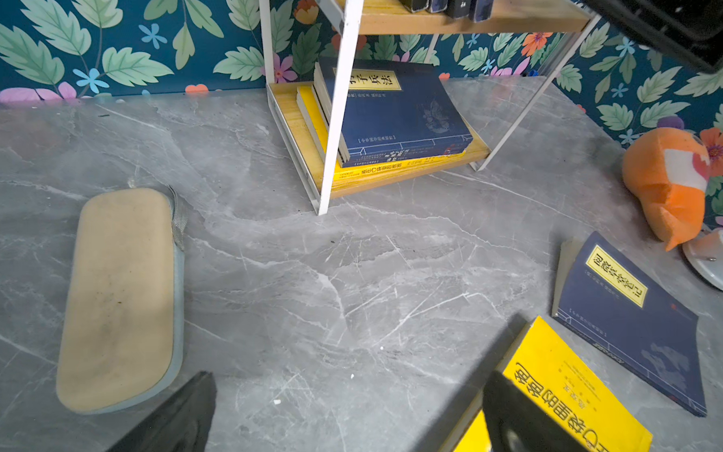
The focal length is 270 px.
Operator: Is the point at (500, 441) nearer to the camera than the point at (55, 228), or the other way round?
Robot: I'd say the point at (500, 441).
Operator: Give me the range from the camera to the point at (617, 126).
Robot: I'd estimate 68.1 centimetres.
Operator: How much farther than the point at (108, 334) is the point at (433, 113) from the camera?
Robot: I'd say 18.2 centimetres.
